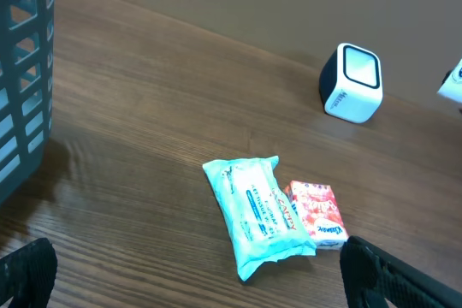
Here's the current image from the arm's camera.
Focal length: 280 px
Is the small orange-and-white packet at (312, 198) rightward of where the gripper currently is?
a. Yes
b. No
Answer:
a
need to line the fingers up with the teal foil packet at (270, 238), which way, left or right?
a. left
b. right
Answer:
b
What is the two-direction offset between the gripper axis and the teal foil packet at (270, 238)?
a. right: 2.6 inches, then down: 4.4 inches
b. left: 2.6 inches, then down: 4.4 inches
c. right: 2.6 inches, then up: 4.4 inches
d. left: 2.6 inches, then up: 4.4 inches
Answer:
a
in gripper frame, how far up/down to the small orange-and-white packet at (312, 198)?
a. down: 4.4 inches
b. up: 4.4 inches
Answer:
a
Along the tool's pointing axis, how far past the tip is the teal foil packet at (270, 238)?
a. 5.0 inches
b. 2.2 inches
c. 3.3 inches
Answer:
a
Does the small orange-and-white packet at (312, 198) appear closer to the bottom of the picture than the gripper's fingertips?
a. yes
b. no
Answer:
b
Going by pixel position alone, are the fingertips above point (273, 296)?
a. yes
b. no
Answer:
a
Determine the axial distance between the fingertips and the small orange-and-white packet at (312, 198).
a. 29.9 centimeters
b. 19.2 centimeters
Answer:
b
